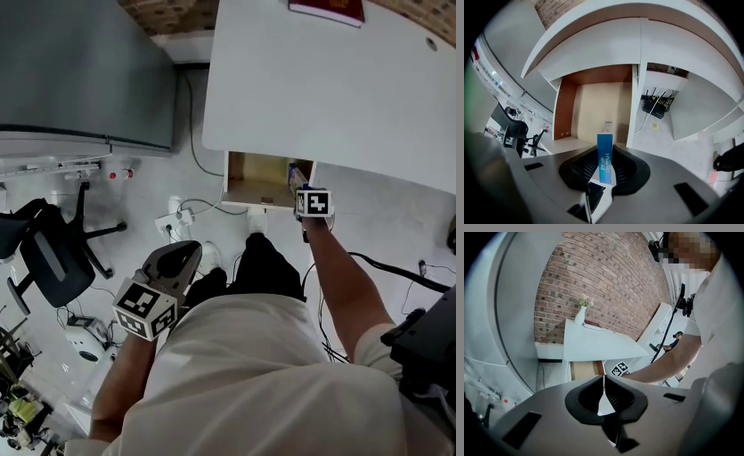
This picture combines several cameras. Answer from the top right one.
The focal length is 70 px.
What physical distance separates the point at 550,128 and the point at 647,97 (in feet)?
5.404

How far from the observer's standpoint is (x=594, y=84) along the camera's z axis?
1.021 feet

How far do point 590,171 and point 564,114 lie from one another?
0.931 ft

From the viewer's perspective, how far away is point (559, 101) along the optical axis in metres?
0.256

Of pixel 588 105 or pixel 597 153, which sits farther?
pixel 588 105

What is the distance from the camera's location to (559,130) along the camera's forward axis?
0.268 metres

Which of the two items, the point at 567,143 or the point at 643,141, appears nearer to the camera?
the point at 567,143

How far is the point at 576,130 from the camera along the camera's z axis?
1.065ft

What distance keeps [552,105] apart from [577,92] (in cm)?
42.9

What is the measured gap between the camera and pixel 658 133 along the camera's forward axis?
2.058 ft

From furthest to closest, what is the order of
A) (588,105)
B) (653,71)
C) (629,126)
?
(653,71) > (588,105) > (629,126)

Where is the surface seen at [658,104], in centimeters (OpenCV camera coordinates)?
(69.3, -10.2, 72.7)

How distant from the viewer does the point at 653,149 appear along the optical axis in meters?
0.570

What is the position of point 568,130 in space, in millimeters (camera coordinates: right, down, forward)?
(-193, 94, 317)

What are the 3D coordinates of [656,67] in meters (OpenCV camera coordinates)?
(0.516, -0.460, 0.494)

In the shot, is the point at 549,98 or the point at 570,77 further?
the point at 549,98

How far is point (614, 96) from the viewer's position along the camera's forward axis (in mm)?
276

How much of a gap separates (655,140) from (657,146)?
80 millimetres

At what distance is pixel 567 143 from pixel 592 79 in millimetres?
304

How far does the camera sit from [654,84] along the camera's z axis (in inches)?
23.32

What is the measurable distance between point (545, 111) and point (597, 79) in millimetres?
579

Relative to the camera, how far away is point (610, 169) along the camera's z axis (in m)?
0.092

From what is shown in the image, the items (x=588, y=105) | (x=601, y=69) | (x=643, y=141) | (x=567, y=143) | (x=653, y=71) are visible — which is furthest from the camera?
(x=643, y=141)
